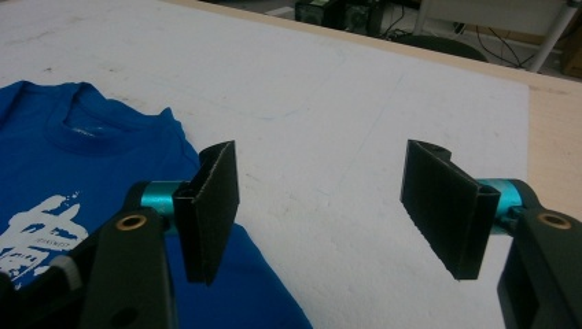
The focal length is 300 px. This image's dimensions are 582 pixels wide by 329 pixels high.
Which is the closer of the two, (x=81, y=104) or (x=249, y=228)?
(x=249, y=228)

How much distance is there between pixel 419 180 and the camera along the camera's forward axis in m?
0.09

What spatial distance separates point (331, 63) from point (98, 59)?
0.943 ft

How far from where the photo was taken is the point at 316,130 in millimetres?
265

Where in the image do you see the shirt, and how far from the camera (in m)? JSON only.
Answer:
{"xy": [69, 158], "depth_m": 0.236}

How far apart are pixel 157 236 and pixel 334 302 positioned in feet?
0.41

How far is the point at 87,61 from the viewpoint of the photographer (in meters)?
0.36

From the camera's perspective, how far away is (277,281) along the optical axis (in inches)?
6.46

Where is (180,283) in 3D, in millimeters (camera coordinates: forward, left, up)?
(167, 62, -67)

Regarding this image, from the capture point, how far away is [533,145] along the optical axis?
0.25m

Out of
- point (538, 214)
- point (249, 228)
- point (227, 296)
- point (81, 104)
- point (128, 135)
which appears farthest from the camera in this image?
point (81, 104)

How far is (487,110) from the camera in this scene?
28.6 cm

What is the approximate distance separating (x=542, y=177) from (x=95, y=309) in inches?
11.23

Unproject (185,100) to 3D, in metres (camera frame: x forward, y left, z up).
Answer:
(0.300, 0.105, 0.064)

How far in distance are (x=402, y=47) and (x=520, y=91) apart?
0.15 meters

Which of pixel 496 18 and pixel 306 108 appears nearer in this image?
pixel 306 108

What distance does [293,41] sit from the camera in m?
0.40

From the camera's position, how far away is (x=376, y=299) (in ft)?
0.53
